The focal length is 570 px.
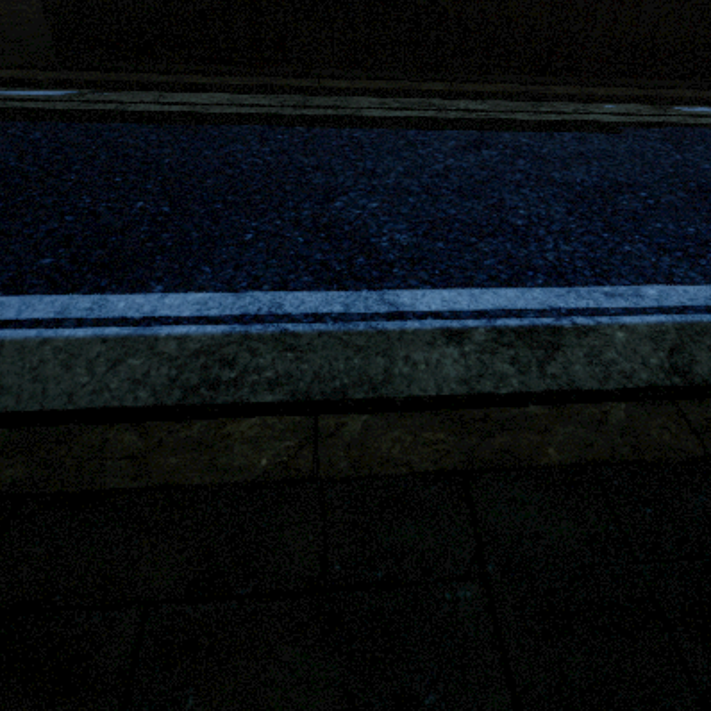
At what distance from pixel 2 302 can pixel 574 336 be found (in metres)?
2.33

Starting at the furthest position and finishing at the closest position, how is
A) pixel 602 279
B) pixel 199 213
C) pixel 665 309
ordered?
pixel 199 213
pixel 602 279
pixel 665 309

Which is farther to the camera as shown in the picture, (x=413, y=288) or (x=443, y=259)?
(x=443, y=259)

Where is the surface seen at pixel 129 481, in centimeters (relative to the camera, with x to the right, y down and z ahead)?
(-64, 37, 167)

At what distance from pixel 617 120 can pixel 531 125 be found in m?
0.84

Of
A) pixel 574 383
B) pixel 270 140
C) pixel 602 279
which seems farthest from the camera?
pixel 270 140

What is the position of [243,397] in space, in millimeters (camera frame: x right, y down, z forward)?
(-385, 155, 2049)

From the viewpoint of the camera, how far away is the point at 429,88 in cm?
554

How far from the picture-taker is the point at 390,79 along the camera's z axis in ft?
18.8

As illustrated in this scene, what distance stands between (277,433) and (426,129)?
348 centimetres

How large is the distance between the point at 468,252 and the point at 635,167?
1923 mm

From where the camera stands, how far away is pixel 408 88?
18.1ft

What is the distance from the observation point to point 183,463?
5.66 feet

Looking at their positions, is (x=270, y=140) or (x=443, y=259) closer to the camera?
(x=443, y=259)

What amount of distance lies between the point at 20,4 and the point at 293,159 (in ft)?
22.2

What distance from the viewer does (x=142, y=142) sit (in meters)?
4.19

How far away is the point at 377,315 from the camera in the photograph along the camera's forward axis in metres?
2.42

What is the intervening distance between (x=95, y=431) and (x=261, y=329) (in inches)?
29.1

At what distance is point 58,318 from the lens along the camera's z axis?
2.41 metres

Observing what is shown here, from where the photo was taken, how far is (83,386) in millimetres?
2094

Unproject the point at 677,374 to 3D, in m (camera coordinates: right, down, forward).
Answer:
(1.26, 0.07, 2.12)

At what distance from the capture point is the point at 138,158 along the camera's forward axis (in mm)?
3935

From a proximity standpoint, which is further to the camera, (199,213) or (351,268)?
(199,213)
